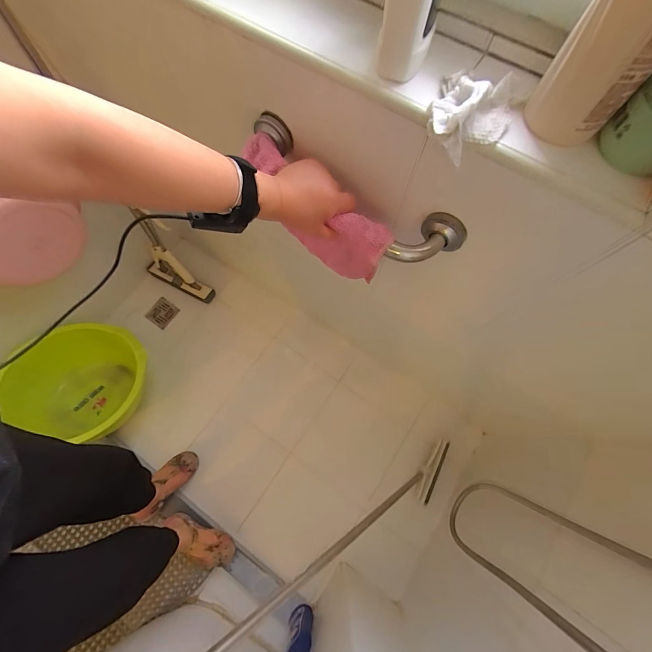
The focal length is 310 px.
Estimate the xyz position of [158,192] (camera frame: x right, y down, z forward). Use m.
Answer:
(-0.149, -0.118, 0.278)

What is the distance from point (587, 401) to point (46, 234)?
134.0cm

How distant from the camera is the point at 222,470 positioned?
1.16 metres

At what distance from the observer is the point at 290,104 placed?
40.4cm

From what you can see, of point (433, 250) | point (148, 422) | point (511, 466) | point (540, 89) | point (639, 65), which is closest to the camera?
point (639, 65)

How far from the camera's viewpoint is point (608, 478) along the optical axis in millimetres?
645

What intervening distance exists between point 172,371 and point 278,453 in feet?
1.81

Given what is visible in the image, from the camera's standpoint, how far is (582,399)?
27.88 inches

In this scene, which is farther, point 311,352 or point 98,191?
point 311,352

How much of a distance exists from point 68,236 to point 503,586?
130.5cm

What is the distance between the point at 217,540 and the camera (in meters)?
0.97

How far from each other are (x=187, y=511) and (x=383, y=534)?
26.26 inches

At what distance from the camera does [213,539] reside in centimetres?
97.2

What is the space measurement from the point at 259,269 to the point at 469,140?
112.0cm

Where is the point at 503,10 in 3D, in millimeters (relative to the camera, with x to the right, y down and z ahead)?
(156, -277, 276)

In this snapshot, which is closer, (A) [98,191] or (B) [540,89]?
(A) [98,191]

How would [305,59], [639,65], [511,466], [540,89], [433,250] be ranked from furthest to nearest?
1. [511,466]
2. [433,250]
3. [305,59]
4. [540,89]
5. [639,65]

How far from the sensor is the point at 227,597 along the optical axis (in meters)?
1.01

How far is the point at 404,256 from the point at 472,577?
0.80 metres

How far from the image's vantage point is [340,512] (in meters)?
1.08

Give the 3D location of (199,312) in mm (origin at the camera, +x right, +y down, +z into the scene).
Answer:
(-553, -59, 1369)

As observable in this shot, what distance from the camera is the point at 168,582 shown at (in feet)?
3.33
